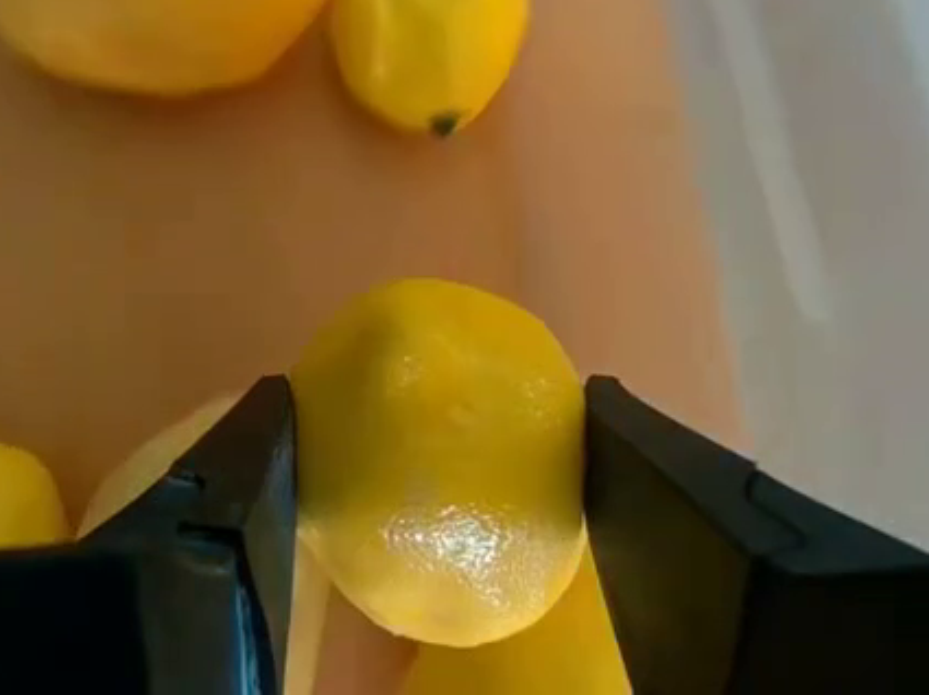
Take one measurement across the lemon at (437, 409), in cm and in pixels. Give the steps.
True span ≈ 5.2 cm
Endpoints: (437, 280), (437, 643)
Apparent span = 643 - 280 = 363 px
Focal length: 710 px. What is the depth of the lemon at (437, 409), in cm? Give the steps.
Depth = focal length · true span / apparent span = 710 · 5.2 / 363 = 10.2 cm
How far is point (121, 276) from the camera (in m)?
0.186
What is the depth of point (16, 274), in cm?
18.3
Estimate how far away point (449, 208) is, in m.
0.197
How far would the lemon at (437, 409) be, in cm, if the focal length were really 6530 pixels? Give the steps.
Depth = focal length · true span / apparent span = 6530 · 5.2 / 363 = 93.5 cm
